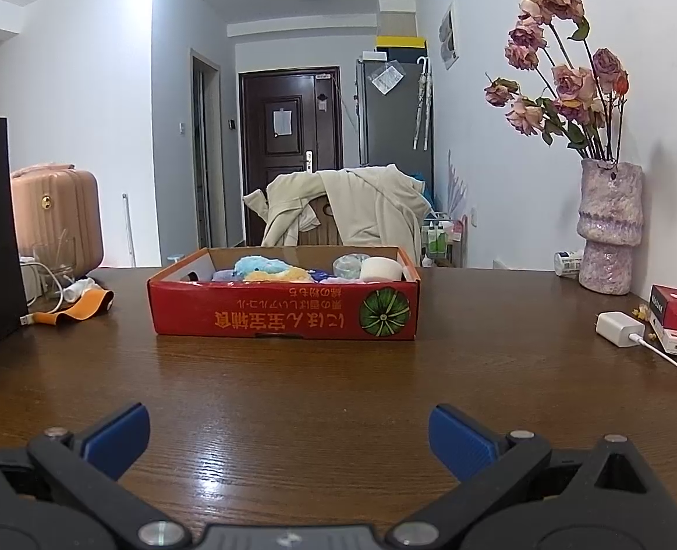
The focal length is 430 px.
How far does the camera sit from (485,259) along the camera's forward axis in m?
1.807

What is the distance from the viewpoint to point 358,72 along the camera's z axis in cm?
299.3

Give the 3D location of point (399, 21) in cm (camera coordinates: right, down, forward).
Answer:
(60.6, -230.4, 342.8)

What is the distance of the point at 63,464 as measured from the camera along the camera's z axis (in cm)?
6.5

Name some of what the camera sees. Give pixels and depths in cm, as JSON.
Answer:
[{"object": "white roll", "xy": [379, 268], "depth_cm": 60.5}, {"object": "shallow red cardboard box", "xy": [283, 312], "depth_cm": 49.6}, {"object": "white charger block", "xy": [618, 330], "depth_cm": 45.3}, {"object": "fuzzy light-blue plush", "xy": [257, 266], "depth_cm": 61.2}, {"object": "glossy brown wood-grain table", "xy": [289, 397], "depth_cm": 36.9}]

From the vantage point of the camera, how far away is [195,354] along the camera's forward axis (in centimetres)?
45.6

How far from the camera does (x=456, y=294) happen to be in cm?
67.7

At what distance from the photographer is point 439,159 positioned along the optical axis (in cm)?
288.8

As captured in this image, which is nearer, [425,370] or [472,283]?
[425,370]

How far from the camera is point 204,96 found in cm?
395.8

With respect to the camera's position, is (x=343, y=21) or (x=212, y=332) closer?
(x=212, y=332)

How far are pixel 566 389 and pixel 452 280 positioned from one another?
0.403 m

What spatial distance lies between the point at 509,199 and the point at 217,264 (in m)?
1.183

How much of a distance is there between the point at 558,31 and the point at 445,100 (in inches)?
68.00

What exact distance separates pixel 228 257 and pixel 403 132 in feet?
8.802

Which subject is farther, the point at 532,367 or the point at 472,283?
the point at 472,283

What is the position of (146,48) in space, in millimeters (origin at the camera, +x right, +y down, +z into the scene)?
(-1307, -1649, 2555)

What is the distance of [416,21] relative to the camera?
10.976 ft
